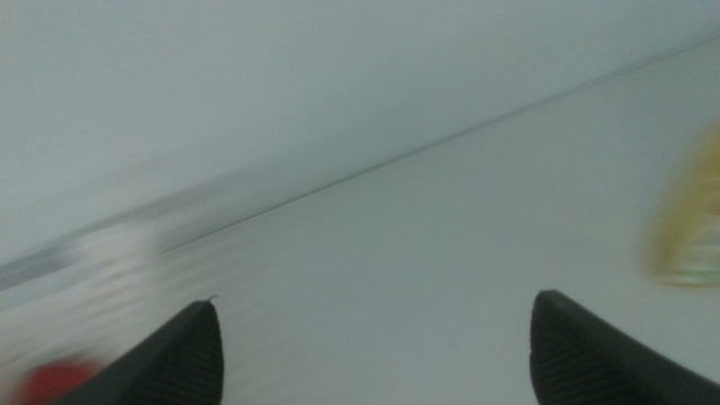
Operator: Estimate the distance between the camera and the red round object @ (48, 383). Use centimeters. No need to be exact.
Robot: ~42 centimeters
